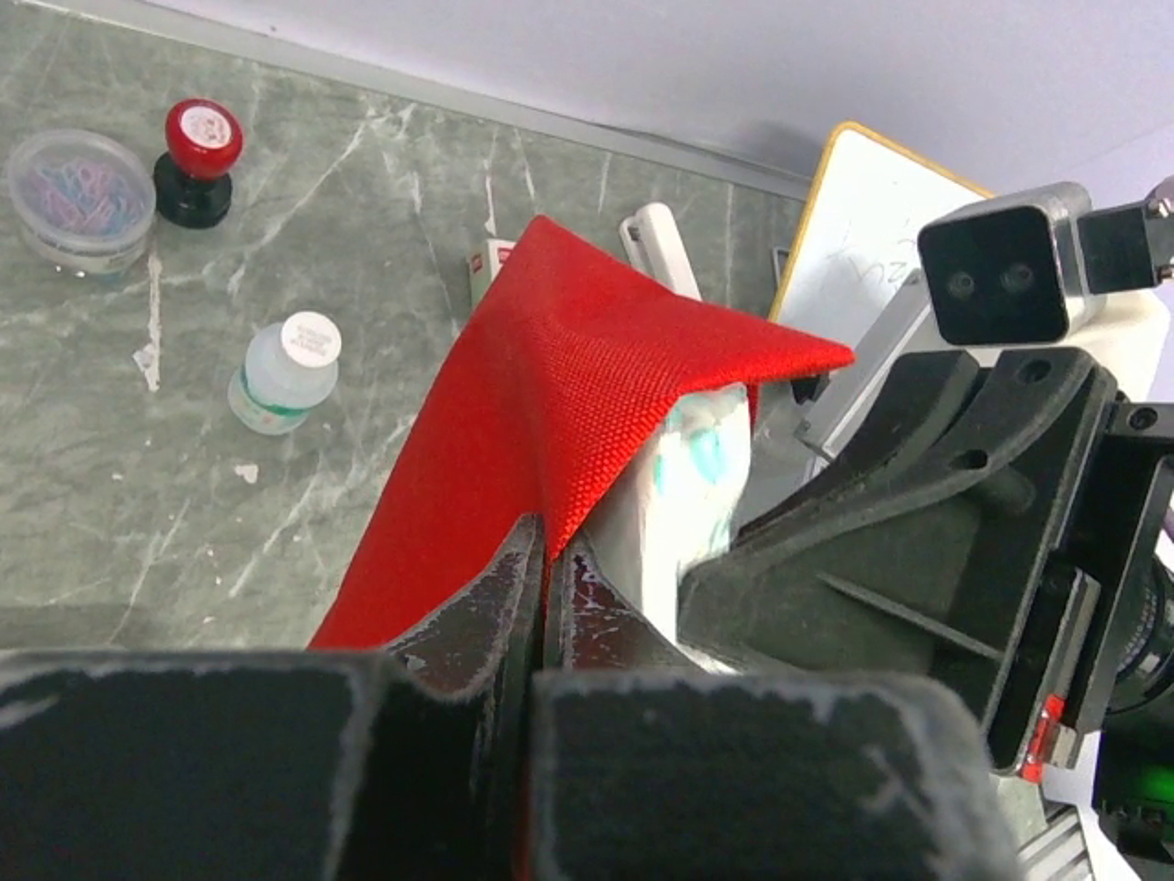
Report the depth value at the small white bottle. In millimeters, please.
Roughly 351 mm

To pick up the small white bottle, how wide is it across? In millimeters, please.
Roughly 44 mm

